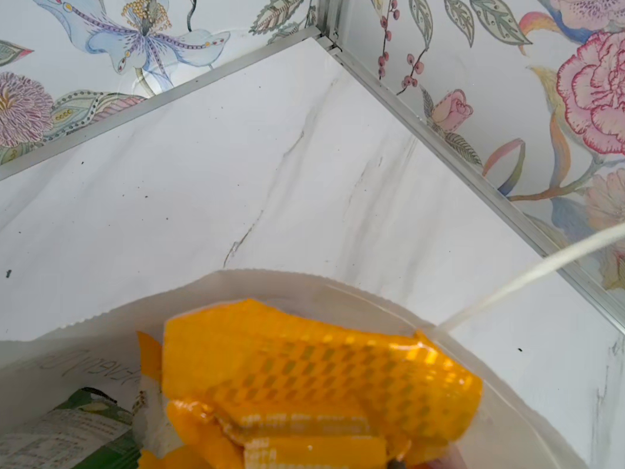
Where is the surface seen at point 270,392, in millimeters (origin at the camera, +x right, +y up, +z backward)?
(-9, -33, -86)

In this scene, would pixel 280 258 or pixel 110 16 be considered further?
pixel 110 16

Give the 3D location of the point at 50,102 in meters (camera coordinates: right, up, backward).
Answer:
(-0.314, 0.146, -0.489)

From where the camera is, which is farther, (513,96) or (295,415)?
(513,96)

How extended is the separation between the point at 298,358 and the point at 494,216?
0.478 m

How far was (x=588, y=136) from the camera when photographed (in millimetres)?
455

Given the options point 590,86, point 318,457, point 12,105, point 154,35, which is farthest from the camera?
point 154,35

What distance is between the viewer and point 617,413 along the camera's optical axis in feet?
1.296

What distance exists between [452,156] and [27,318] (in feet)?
1.756

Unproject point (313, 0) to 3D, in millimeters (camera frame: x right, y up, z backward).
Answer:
(3, 345, -652)

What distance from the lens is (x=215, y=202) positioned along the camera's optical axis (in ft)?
1.535

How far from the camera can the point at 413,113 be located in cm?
64.4

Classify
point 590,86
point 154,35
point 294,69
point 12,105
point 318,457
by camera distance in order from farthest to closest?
point 294,69 > point 154,35 > point 12,105 > point 590,86 > point 318,457

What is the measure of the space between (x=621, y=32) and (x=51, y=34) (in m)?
0.586

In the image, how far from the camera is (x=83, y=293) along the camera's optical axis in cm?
39.8

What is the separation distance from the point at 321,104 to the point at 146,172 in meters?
0.246

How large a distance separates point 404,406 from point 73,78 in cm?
54.9

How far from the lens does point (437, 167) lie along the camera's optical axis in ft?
1.734

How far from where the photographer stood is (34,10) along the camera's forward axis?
425mm

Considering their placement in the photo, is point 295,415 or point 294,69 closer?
point 295,415

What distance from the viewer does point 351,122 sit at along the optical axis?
55.2 centimetres

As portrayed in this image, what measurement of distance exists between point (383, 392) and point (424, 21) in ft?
1.883

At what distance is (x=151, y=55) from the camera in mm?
544
